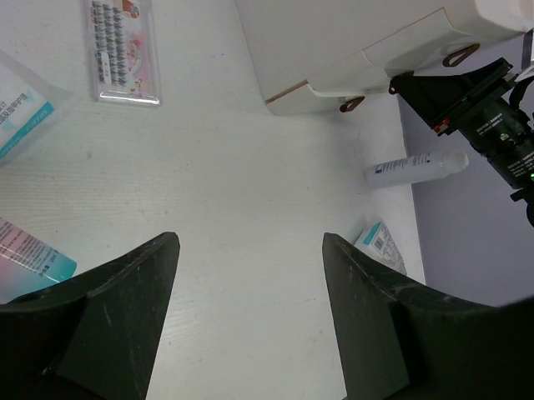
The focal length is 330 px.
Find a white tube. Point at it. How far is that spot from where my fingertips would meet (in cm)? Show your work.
Where the fingertips would meet: pixel (249, 240), depth ≈ 14.9 cm
White tube: pixel (440, 164), depth ≈ 48.3 cm
Ahead = object depth - fingertip depth = 48.3 - 14.9 = 33.4 cm
Right of the fingertips ≈ 27.1 cm
Down from the fingertips ≈ -7.4 cm
Straight-line distance = √(ahead² + right² + down²) = √(33.4² + 27.1² + (-7.4)²) = 43.6 cm
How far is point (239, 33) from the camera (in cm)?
42.7
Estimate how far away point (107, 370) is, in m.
0.085
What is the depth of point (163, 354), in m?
0.318
